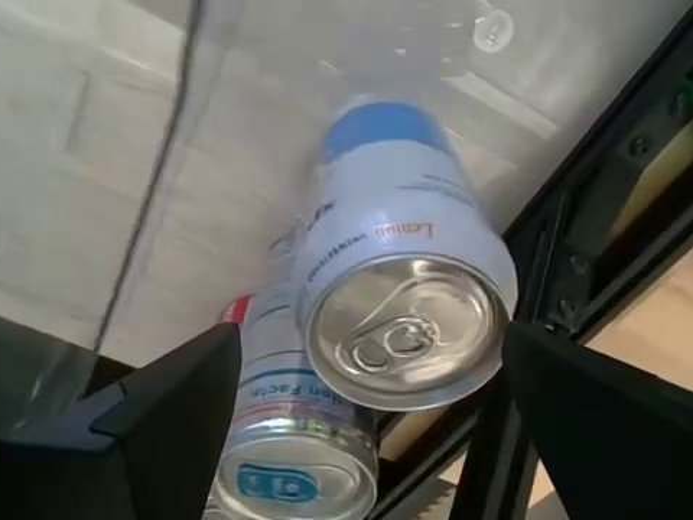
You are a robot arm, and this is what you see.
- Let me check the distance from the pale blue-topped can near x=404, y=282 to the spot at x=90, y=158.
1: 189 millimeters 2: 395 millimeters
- 1
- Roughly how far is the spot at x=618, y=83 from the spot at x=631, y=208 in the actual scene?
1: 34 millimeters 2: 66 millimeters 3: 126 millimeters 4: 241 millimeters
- 2
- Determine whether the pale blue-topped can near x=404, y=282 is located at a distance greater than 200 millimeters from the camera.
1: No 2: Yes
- 1
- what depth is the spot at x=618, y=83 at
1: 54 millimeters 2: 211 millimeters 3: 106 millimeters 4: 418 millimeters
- 2
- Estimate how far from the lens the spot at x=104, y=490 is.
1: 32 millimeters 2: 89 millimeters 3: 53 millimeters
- 3
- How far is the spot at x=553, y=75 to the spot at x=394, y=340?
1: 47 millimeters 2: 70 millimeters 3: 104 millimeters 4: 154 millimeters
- 4
